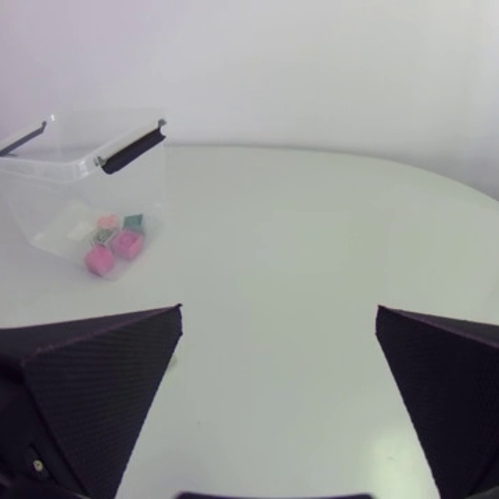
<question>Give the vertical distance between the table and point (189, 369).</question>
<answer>0.0 centimeters</answer>
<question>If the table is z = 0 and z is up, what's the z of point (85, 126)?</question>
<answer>15.0 centimeters</answer>
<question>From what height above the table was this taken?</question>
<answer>28.5 centimeters</answer>
